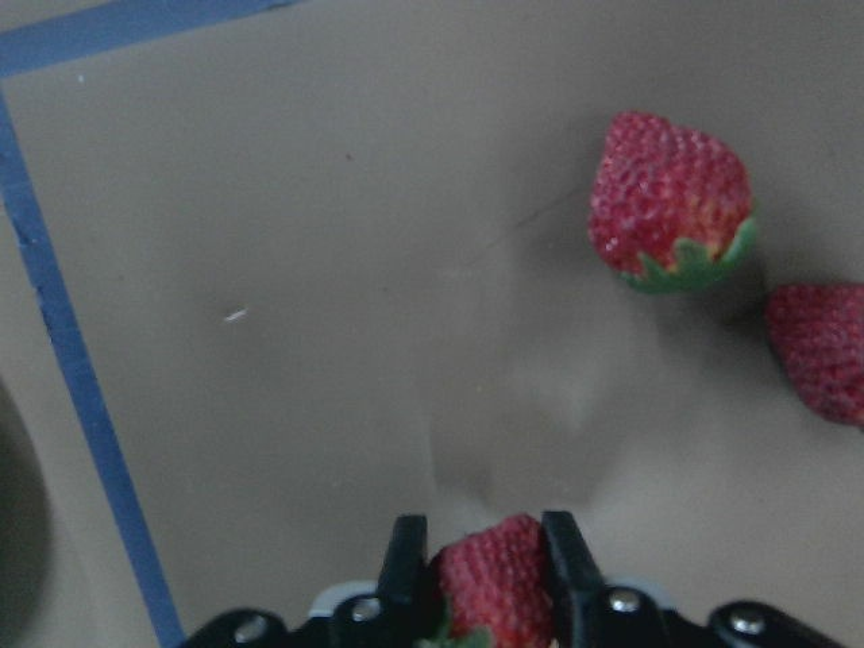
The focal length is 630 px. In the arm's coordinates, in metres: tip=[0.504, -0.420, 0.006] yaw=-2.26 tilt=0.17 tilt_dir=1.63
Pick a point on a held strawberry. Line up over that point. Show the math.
Held strawberry: pixel (498, 605)
Going straight down, the gripper lands at: (481, 551)
Offset right in the picture: about 0.005 m
Offset up in the picture: about 0.005 m, ignoring height (the point only appears below the landing spot because of the viewpoint)
Picture right, in the arm's axes = (cos(yaw), sin(yaw)) = (cos(-2.26), sin(-2.26)) = (-0.636, -0.772)
Picture up, in the arm's axes = (-sin(yaw), cos(yaw)) = (0.772, -0.636)
Move = offset right * picture right + offset up * picture up = 0.005 * (-0.636, -0.772) + 0.005 * (0.772, -0.636) = (0.001, -0.007) m
Goal = tip + move = (0.504, -0.420) + (0.001, -0.007) = (0.505, -0.427) m
Distance to move = sqrt(0.001^2 + (-0.007)^2) = 0.007 m
Lined up before moving (within 0.02 m)? 0.007 < 0.02, so yes
